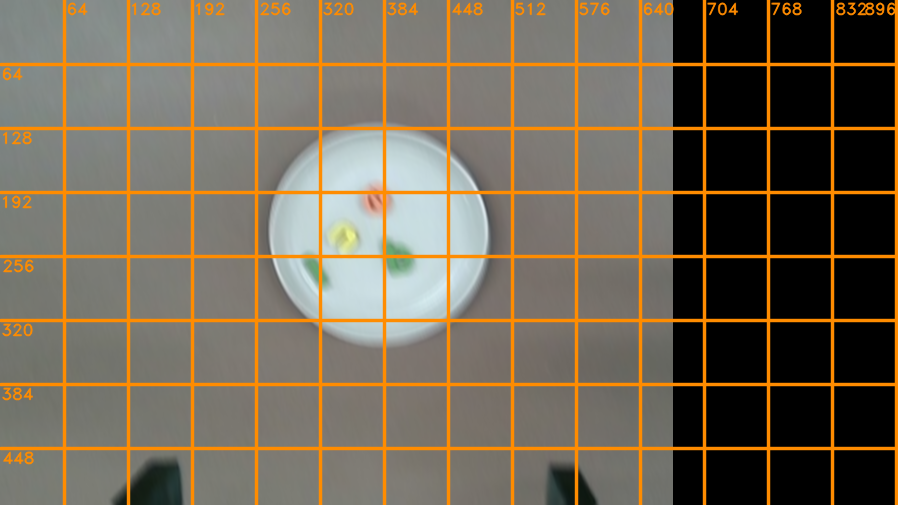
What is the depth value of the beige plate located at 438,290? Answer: 0.588 m.
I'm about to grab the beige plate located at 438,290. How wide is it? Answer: 0.199 m.
